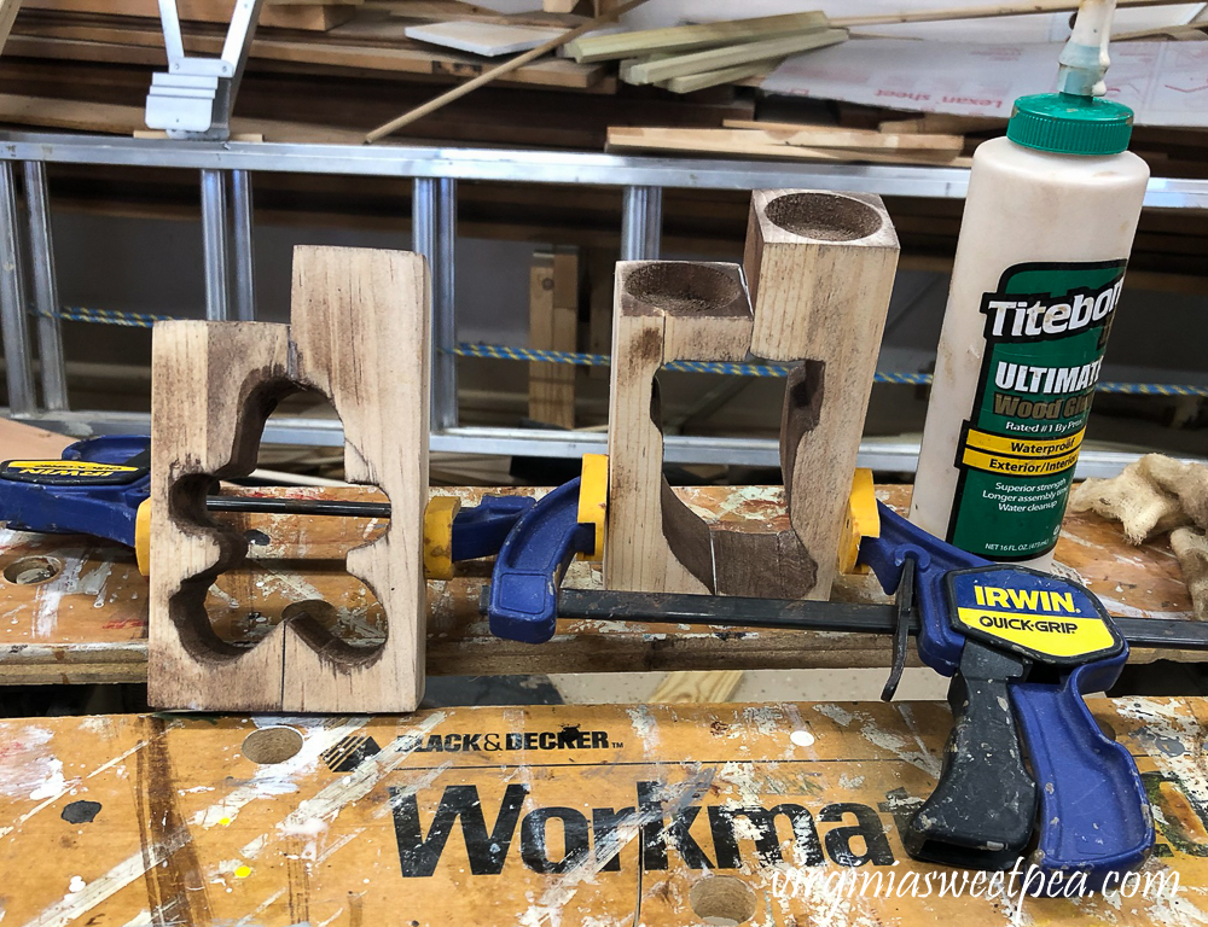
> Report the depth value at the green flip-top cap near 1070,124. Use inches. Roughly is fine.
~22 in.
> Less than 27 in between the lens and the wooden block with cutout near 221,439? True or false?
True.
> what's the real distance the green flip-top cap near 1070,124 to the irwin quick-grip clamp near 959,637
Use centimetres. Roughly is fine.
~18 cm.
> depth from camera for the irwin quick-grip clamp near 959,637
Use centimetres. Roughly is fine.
~53 cm.
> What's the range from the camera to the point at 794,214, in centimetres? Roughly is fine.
~58 cm.
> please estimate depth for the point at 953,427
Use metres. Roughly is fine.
~0.60 m.
